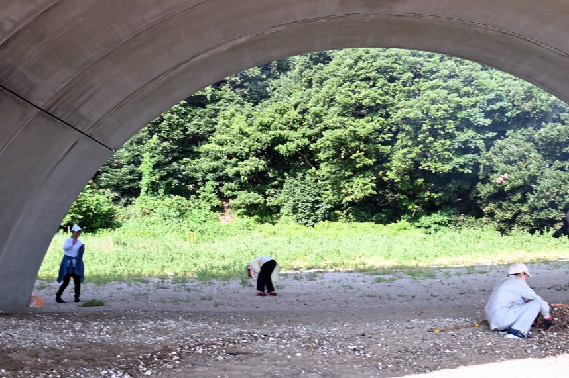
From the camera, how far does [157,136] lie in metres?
36.3

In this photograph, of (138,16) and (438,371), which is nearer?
(438,371)

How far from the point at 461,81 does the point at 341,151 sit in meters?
8.72

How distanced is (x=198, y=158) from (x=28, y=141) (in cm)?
2958

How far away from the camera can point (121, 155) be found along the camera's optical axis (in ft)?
121

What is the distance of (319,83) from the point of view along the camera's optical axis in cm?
3636

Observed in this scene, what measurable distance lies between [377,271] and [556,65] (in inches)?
412

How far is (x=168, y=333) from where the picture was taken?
763 cm

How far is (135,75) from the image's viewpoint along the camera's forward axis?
8.36 meters

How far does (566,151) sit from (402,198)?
10.3 meters

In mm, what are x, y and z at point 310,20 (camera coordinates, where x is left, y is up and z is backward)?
(-376, 2462, -8874)

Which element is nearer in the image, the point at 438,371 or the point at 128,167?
the point at 438,371

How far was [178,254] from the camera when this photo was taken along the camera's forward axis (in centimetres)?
2255

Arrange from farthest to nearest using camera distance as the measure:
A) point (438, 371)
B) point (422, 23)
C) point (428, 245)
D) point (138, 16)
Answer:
1. point (428, 245)
2. point (422, 23)
3. point (138, 16)
4. point (438, 371)

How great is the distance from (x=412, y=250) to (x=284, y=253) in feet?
19.0

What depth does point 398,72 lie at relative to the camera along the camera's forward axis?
36.1 m

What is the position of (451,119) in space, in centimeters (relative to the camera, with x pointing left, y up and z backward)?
(-971, 404, -3492)

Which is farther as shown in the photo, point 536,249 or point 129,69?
point 536,249

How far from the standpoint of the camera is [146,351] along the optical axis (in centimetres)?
650

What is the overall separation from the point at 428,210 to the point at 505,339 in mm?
29454

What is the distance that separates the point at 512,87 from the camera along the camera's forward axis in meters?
36.1

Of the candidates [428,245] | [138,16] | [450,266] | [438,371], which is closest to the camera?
[438,371]

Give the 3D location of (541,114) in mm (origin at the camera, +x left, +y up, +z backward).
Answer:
(-15789, 4559, -36695)
